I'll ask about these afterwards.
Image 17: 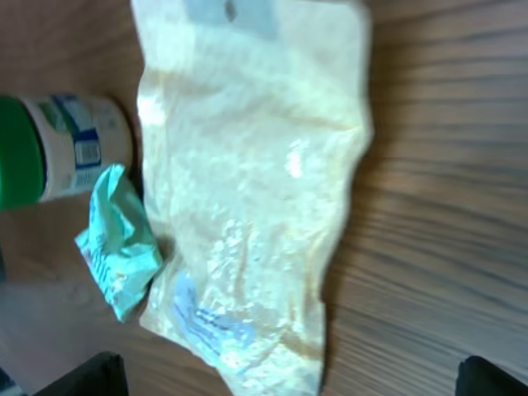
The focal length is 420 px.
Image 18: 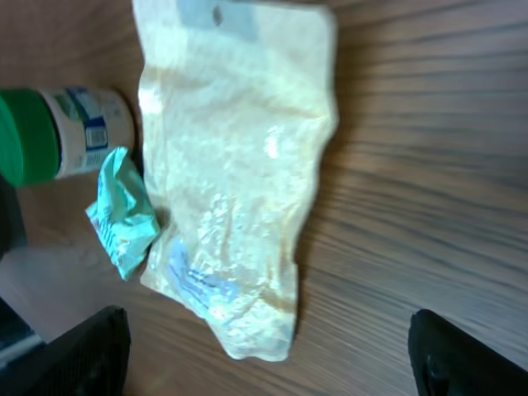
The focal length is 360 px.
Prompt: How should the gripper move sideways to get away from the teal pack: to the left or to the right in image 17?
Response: Right.

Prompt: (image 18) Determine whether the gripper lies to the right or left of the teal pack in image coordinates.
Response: Right.

